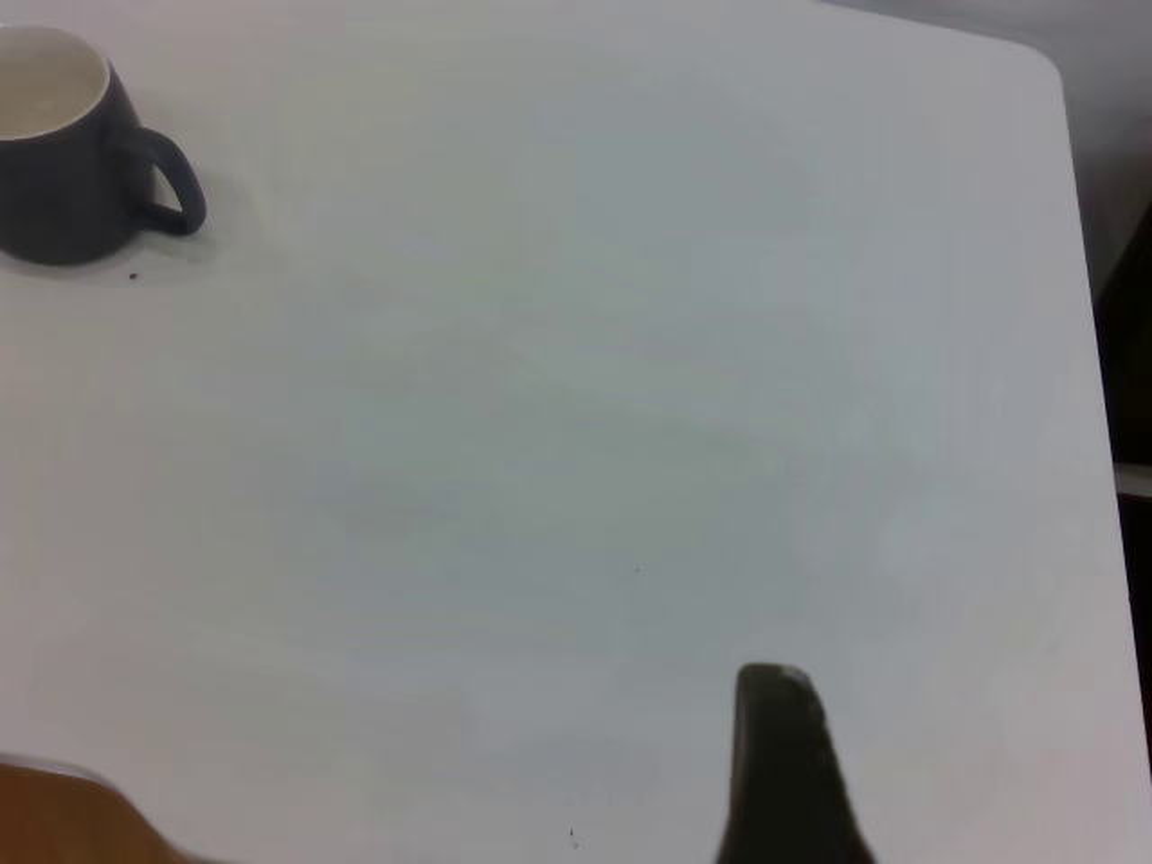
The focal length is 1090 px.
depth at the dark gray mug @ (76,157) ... 50.9 centimetres
